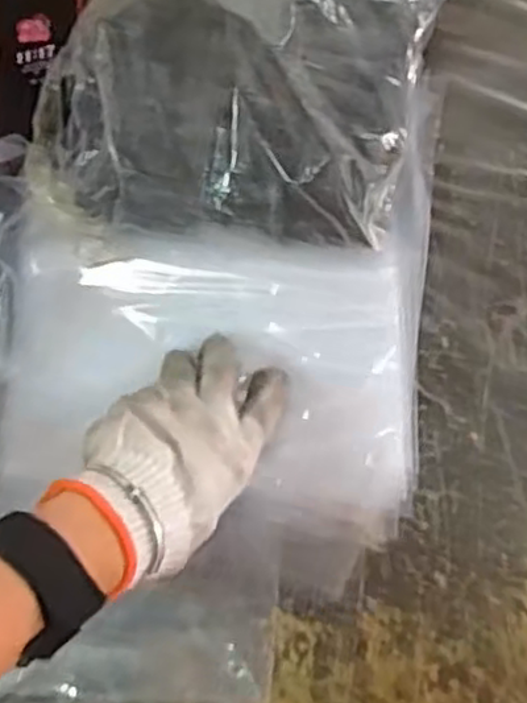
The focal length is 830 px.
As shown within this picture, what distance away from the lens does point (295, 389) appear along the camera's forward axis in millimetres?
533

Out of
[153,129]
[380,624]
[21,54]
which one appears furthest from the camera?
[21,54]

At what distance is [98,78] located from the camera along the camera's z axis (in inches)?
22.05

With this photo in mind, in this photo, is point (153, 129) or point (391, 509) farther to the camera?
point (153, 129)

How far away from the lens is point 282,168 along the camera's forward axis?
519mm

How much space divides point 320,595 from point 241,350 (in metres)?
0.155

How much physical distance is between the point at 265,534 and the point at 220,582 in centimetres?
3.7

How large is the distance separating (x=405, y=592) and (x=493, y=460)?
0.092m

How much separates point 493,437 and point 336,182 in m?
0.185

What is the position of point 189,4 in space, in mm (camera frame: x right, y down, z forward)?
(-52, -241, 560)

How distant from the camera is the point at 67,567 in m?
0.385

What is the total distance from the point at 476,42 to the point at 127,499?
0.411 metres

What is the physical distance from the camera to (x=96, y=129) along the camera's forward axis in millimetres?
575

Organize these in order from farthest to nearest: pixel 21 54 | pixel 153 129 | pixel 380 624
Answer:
pixel 21 54 > pixel 153 129 > pixel 380 624

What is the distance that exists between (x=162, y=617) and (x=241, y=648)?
51 millimetres

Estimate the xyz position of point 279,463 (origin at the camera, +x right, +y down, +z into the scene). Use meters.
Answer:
(0.012, 0.067, 0.528)

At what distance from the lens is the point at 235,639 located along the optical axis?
511 millimetres

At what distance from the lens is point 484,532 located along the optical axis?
500mm

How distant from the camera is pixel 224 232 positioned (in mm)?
570

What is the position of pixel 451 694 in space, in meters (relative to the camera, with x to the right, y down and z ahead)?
(0.105, 0.186, 0.480)

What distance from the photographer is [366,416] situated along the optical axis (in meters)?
0.519

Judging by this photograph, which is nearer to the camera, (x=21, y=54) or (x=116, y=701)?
(x=116, y=701)
